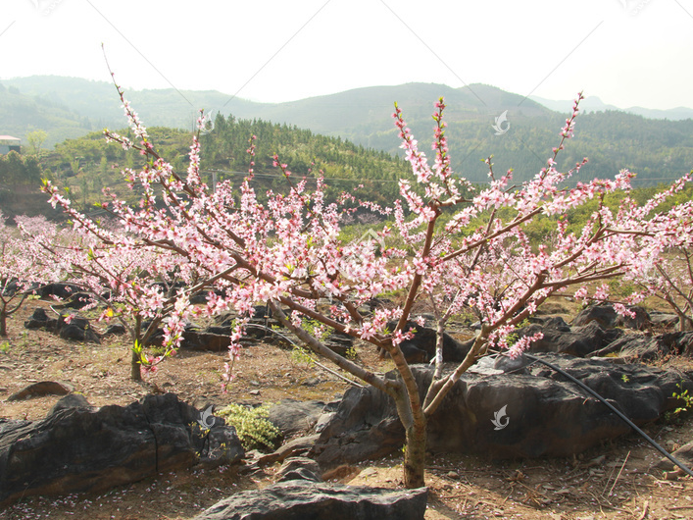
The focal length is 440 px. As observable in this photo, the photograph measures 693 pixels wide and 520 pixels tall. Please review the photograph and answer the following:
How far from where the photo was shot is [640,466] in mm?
5222

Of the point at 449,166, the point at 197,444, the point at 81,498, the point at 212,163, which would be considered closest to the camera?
the point at 449,166

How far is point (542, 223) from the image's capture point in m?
34.4

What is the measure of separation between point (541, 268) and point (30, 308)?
21.2 meters

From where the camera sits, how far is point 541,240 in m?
28.9

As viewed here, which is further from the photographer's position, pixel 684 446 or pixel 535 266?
pixel 684 446

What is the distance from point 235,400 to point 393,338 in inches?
239

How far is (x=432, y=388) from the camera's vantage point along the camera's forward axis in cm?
545

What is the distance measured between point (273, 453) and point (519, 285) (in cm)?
456

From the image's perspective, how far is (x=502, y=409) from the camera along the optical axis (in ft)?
17.9

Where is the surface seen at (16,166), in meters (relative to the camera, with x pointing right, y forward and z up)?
(-39.84, 53.67, 11.28)

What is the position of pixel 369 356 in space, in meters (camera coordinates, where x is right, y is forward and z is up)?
(0.68, 13.00, -2.90)

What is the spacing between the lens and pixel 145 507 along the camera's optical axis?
455 cm

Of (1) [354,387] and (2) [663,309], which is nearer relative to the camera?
(1) [354,387]

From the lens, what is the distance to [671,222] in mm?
3820

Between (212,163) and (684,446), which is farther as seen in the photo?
(212,163)

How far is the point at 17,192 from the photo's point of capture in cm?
5446

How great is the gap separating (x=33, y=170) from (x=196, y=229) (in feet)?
211

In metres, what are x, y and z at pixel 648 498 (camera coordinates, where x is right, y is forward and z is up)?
(3.27, 4.61, -2.59)

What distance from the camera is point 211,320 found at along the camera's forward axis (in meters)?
15.3

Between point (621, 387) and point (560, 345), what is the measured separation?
238 inches

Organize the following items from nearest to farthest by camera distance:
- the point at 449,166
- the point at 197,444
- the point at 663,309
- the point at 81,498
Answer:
the point at 449,166
the point at 81,498
the point at 197,444
the point at 663,309

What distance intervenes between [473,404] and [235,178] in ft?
186
